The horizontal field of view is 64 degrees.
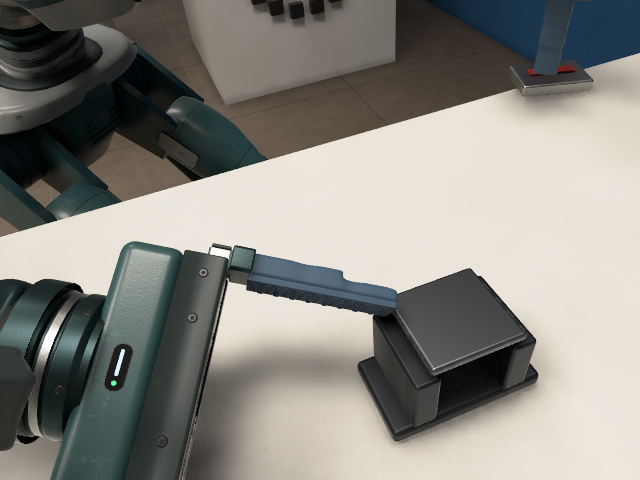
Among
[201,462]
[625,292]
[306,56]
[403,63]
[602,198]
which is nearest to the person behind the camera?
[201,462]

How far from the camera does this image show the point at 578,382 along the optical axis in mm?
287

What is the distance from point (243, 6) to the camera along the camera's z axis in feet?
6.258

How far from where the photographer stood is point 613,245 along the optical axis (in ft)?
1.179

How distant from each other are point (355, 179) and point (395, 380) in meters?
0.214

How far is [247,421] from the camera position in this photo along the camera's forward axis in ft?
0.945

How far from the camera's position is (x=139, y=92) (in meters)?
0.857

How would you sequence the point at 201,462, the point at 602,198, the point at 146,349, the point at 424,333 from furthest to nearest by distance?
1. the point at 602,198
2. the point at 201,462
3. the point at 424,333
4. the point at 146,349

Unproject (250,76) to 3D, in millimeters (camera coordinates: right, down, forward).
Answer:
(-283, -667, 2086)

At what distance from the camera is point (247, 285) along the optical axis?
25.4cm

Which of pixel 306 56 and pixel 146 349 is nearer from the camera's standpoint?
pixel 146 349

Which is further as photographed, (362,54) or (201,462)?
(362,54)

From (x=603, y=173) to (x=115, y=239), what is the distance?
401 millimetres

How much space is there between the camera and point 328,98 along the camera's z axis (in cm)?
208.7

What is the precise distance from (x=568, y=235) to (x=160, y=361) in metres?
0.297

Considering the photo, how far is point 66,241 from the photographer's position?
418 mm

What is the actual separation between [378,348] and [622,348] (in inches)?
5.74

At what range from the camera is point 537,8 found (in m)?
2.034

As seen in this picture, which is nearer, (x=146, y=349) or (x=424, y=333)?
(x=146, y=349)

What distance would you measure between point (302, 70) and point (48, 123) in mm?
1532

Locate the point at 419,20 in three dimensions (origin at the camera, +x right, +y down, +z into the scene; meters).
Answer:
(0.505, -1.113, 2.595)

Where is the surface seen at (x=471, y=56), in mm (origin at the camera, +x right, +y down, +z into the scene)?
(665, -805, 2246)

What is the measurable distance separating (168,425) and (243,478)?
0.080 meters
